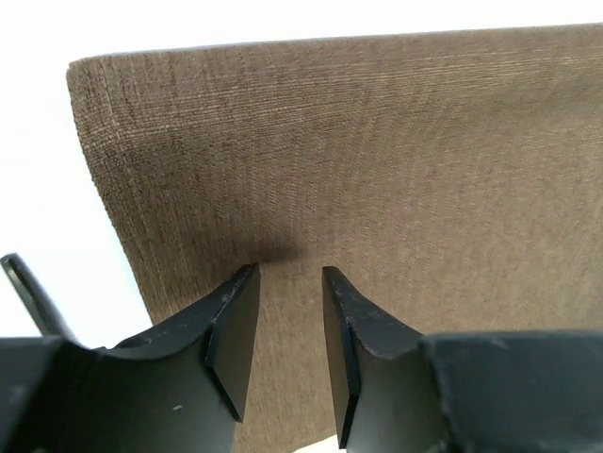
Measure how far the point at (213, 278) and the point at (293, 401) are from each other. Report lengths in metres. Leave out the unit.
0.105

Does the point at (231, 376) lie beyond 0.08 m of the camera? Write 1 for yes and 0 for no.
1

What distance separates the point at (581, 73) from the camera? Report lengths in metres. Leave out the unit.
0.157

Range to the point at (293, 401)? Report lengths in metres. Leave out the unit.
0.212

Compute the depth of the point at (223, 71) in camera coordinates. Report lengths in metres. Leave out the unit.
0.112

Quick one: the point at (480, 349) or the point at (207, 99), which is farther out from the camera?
point at (207, 99)

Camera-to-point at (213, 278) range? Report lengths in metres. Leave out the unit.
0.150

